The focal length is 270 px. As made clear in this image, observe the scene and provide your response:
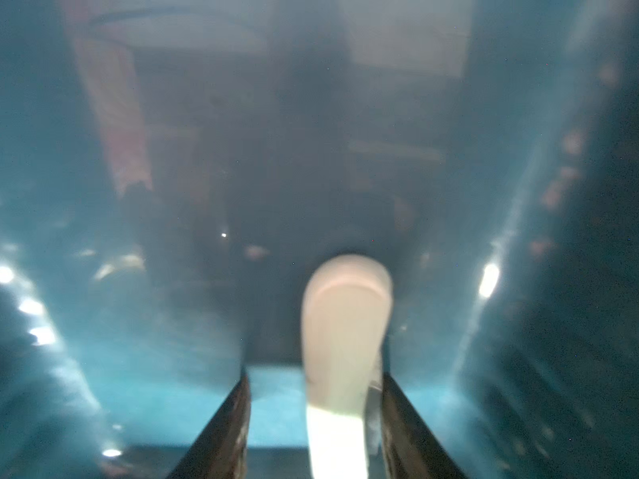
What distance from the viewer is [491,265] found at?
7.7 cm

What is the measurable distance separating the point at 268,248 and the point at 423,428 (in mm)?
60

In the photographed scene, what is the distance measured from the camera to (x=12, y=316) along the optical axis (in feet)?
0.26

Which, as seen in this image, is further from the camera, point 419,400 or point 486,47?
point 419,400

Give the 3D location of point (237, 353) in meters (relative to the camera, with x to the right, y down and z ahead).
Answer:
(-0.027, 0.035, 0.088)

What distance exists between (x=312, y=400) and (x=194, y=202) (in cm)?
6.3

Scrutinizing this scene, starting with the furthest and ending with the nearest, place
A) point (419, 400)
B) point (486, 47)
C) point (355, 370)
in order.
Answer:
1. point (419, 400)
2. point (355, 370)
3. point (486, 47)

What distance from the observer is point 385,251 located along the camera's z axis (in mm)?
72

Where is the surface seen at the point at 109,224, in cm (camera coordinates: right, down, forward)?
(-5.3, -0.4, 6.8)

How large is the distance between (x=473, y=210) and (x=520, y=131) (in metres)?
0.02

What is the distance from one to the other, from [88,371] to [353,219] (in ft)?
0.33

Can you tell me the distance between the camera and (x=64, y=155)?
6.1 cm

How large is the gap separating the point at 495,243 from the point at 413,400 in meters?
0.06

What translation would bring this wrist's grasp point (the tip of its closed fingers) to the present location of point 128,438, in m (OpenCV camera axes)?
(-0.077, 0.023, 0.012)

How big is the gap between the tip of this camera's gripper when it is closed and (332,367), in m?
0.03

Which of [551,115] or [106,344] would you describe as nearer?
[551,115]

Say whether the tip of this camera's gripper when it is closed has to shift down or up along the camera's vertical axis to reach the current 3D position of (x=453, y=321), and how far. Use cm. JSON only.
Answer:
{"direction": "up", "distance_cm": 2.7}

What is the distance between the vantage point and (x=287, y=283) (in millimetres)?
76

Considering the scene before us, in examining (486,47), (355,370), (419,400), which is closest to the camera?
(486,47)

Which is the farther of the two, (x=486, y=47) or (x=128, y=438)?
(x=128, y=438)

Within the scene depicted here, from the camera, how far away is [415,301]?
79mm

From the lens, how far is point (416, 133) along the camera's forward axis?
6.0cm

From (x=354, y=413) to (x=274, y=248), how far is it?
5.5cm

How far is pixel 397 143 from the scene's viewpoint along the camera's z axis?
6.0 centimetres

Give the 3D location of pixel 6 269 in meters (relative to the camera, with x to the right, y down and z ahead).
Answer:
(-0.085, 0.008, 0.073)

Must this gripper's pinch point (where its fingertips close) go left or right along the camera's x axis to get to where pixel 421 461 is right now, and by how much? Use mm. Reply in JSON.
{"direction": "right", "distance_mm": 23}

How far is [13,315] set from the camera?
0.08 metres
